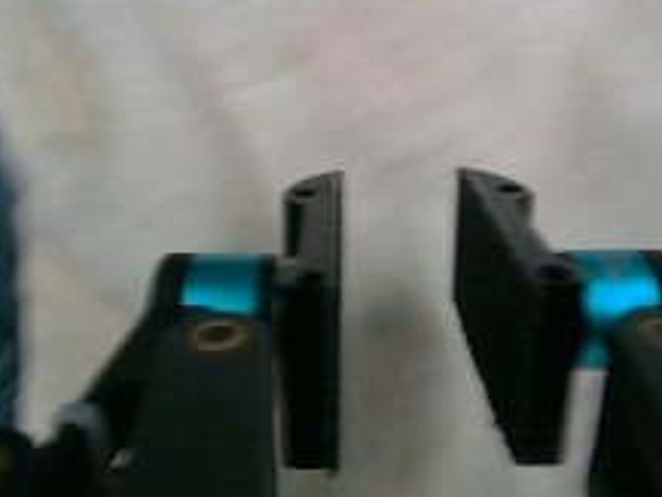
Q: How far from the camera would you say the point at (379,74) is?
A: Approximately 15.8 centimeters.
Q: Please tell me the depth of the cloth at pixel (602,35) as seen from the camera.
A: Approximately 15.1 centimeters.
Q: Would you say the point at (398,248) is behind the point at (19,65), depth-wise, from the camera's view?
A: No.
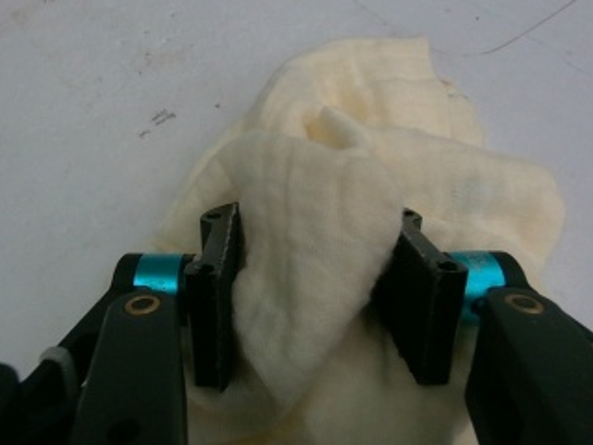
Q: How far from the camera would you say the cloth at pixel (317,269) is?
A: Approximately 8.3 centimeters.
Q: Please tell me the depth of the point at (371,418) as seen from the camera.
A: Approximately 8.7 centimeters.
Q: Would you say the point at (312,305) is behind the point at (210,178), depth-wise, from the camera's view?
A: No.
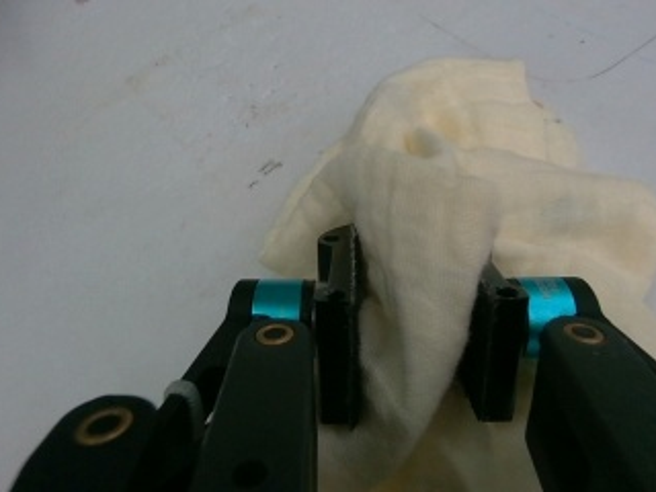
Q: How far from the camera would you say the point at (470,449) is?
A: Approximately 9.0 centimeters.
Q: Please tell me the depth of the cloth at pixel (454,206) as seen from the camera.
A: Approximately 8.3 centimeters.
Q: Would you say the point at (226,152) is behind the point at (648,441), depth-wise, from the camera's view?
A: Yes.
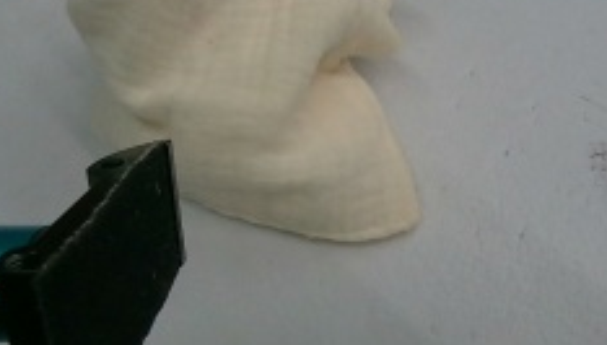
Q: How far from the camera would you say the cloth at pixel (234,58) is?
A: Approximately 16.8 centimeters.
Q: Please tell me the depth of the point at (577,341) as seen from the camera.
A: Approximately 14.9 centimeters.
Q: Would you say the point at (50,312) is behind the point at (559,216), depth-wise, from the camera's view?
A: No.
